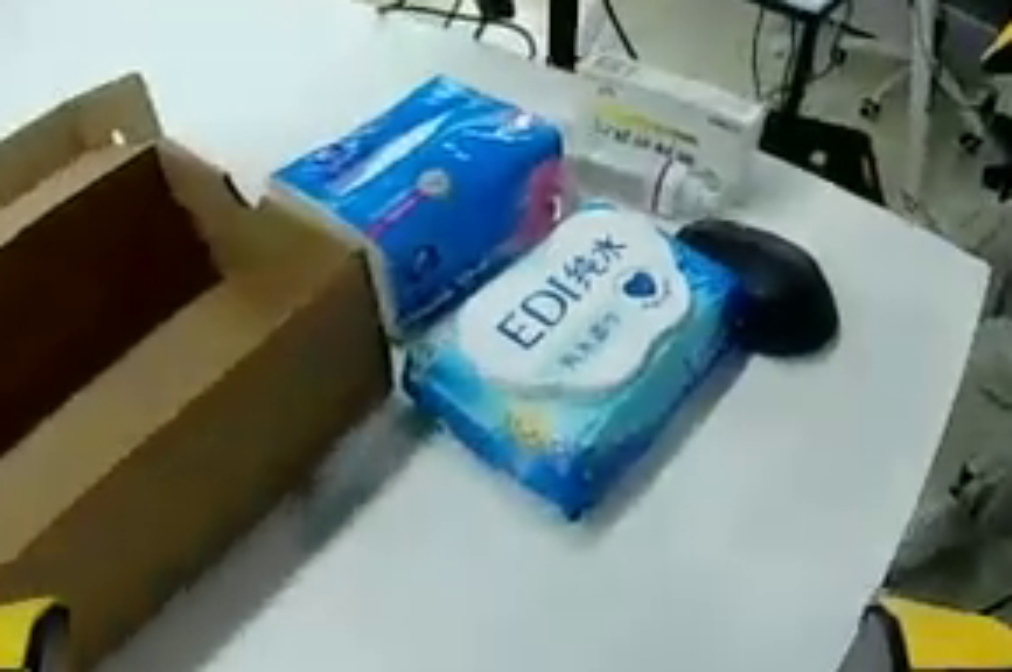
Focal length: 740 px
- Poking the brown cardboard shoe box at (78,365) so it moves toward the image's vertical centre line: right or left side?
- left
- Shove the blue tissue pack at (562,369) toward the black mouse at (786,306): does it go right or left in this picture?
- right
- In a pixel editor, which arrow, right or left, would you hold to drag a marker placed on the black mouse over to the blue tissue pack?
- left
- If you pull the brown cardboard shoe box at (78,365) toward the centre of the photo, on which side of it are you, left or right?
- right
